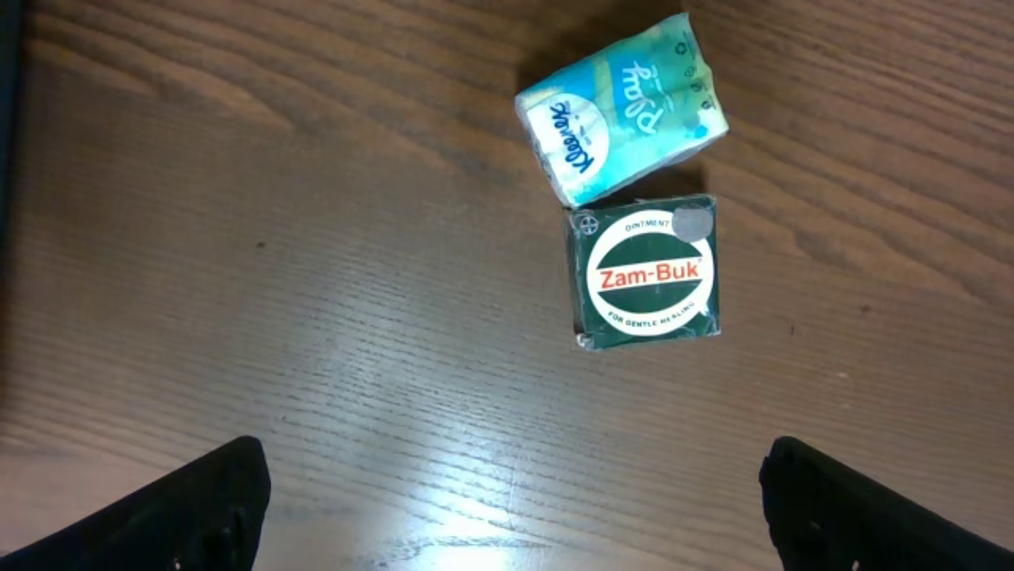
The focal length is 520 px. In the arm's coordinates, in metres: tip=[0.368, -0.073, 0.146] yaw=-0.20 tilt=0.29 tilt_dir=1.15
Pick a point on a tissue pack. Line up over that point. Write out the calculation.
Tissue pack: pixel (625, 108)
Spot straight below the gripper: (487, 302)
Gap right in the picture ≈ 0.052 m
Gap up in the picture ≈ 0.084 m
Picture right, in the arm's axes = (cos(yaw), sin(yaw)) = (cos(-0.20), sin(-0.20)) = (0.980, -0.199)
Picture up, in the arm's axes = (-sin(yaw), cos(yaw)) = (0.199, 0.980)
Move = gap right · picture right + gap up · picture up = 0.052 · (0.980, -0.199) + 0.084 · (0.199, 0.980) = (0.068, 0.072) m
Target = tip + move = (0.368, -0.073) + (0.068, 0.072) = (0.436, -0.001) m
Length of the move = √(0.068² + 0.072²) = 0.099 m
Lined up before moving (within 0.02 m)? 0.099 ≥ 0.02, so no
